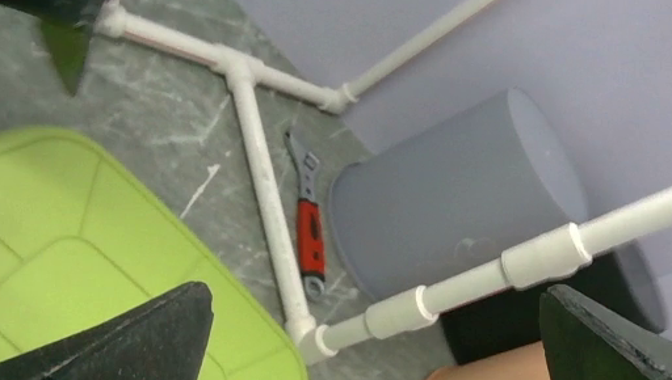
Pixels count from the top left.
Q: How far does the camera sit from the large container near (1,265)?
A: 36.3 cm
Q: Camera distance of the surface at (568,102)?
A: 79.9 cm
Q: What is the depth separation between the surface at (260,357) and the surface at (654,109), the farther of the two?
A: 30.6 cm
